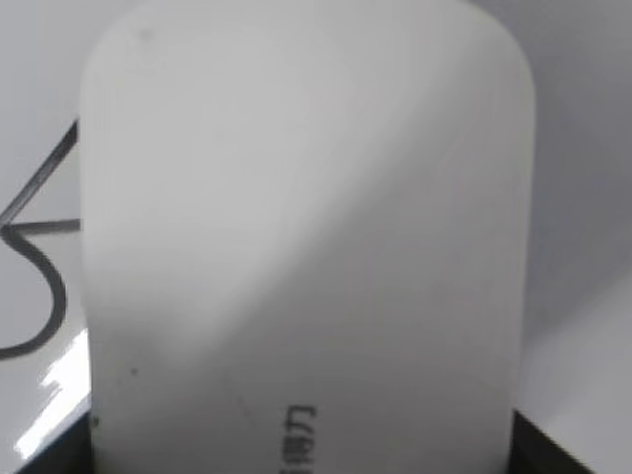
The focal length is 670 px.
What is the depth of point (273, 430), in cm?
9.6
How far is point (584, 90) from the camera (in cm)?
15.0
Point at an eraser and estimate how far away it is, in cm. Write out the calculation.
Location: (307, 314)
Edges: (89, 327), (520, 327)
Size in the image = 520 - 89 = 431 px
Real size ~ 6.1 cm
Depth = focal length * real size / size in the image = 670 * 6.1 / 431 = 9.5 cm
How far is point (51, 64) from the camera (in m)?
0.154
